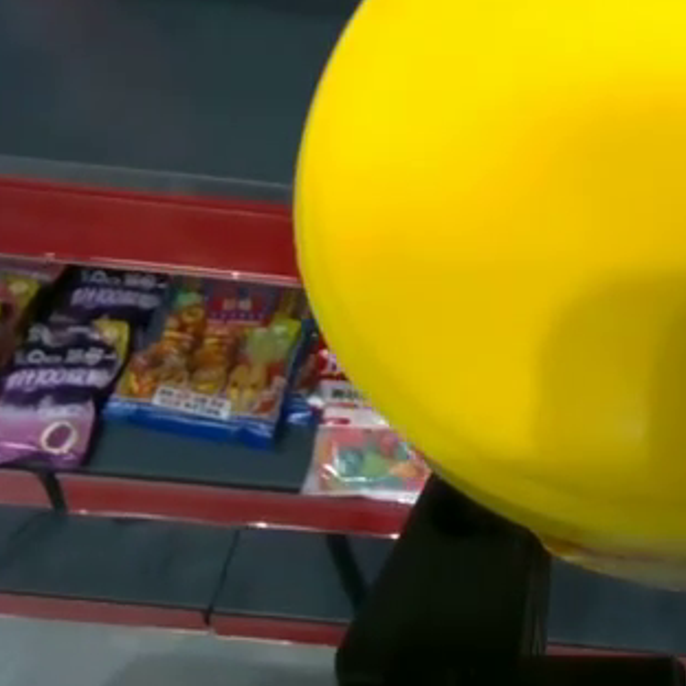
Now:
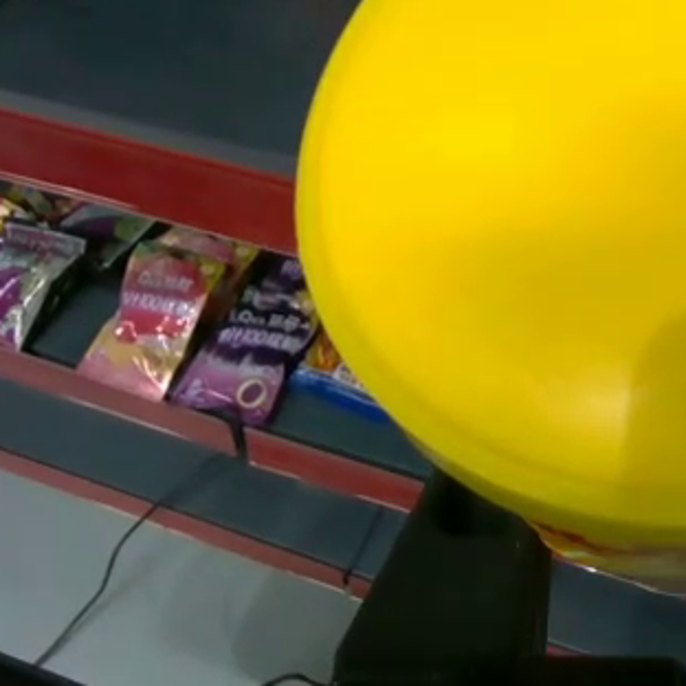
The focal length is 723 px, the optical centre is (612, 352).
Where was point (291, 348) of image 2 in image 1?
[98, 381]
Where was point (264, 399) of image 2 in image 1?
[76, 440]
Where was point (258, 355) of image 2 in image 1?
[59, 395]
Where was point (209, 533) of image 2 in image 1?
[35, 605]
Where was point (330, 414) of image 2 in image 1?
[160, 442]
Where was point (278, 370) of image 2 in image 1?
[86, 407]
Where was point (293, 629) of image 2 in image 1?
[156, 685]
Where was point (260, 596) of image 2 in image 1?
[108, 661]
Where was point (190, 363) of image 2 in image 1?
out of view
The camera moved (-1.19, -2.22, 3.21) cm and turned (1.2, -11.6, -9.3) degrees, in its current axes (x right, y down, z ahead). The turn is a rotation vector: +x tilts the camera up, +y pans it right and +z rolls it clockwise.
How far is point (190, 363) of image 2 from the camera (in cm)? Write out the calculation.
Same point in image 1: out of view, so can't triangulate
Estimated depth ~ 77.8 cm
